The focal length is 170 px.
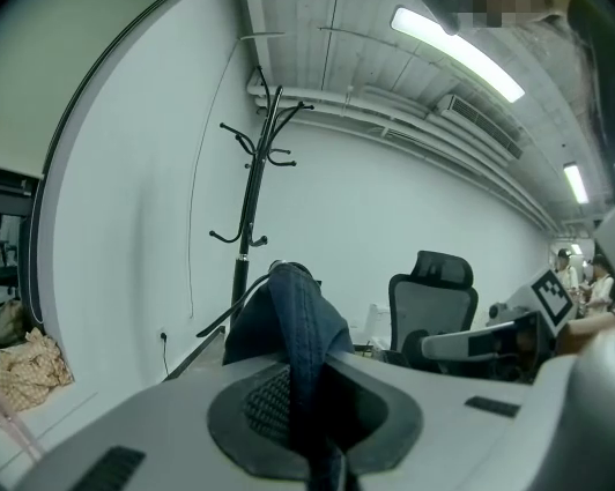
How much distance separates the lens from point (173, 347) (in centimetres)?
92.7

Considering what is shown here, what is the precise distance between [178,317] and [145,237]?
63.7 centimetres

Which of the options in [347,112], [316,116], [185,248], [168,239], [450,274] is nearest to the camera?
[450,274]

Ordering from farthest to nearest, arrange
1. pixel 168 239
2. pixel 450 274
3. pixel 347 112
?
pixel 347 112
pixel 168 239
pixel 450 274

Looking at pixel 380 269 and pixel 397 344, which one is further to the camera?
pixel 380 269

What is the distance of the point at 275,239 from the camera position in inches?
75.51

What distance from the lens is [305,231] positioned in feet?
6.351

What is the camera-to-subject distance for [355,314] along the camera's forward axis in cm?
195.6

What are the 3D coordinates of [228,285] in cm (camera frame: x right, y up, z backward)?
(-87.8, -43.9, -179.3)

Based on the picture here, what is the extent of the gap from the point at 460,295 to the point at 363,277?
123.6 centimetres

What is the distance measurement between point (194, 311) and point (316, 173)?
72.72 inches

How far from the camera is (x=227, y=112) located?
1.237 metres

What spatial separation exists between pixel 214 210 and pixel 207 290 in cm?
72.0

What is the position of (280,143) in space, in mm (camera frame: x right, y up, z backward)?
(-318, 1216, -1929)

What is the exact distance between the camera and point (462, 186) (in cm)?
203.6

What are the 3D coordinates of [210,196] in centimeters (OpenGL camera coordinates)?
(-78.9, 41.1, -131.6)

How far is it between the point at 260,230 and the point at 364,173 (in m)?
1.383

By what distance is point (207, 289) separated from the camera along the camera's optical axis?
1.421m

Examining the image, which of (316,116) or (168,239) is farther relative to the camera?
(316,116)

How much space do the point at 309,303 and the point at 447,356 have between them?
0.524 feet

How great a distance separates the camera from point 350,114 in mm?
1628

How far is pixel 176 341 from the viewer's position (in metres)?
0.958
